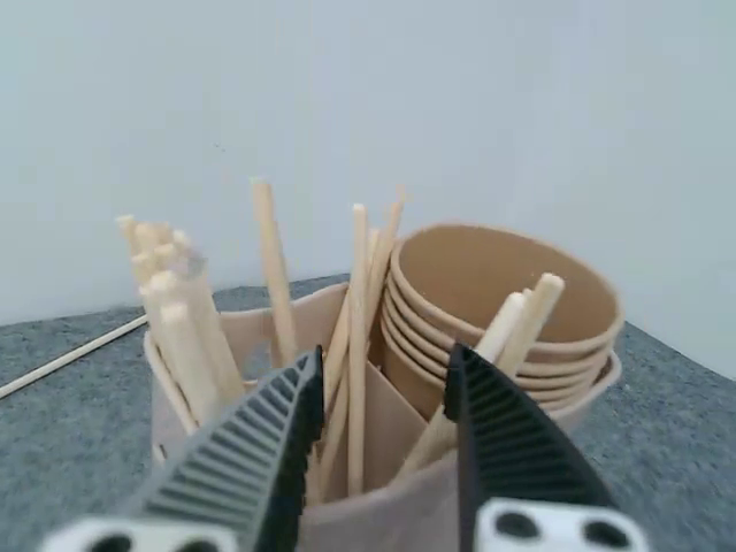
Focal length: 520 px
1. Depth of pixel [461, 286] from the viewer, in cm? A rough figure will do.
21 centimeters.
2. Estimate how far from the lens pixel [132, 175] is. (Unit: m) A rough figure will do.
0.38 meters.
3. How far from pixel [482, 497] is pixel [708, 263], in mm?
569 millimeters.
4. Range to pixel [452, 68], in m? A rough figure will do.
0.52 meters.
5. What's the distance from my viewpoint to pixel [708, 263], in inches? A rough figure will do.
21 inches.
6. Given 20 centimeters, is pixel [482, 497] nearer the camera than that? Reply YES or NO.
YES.
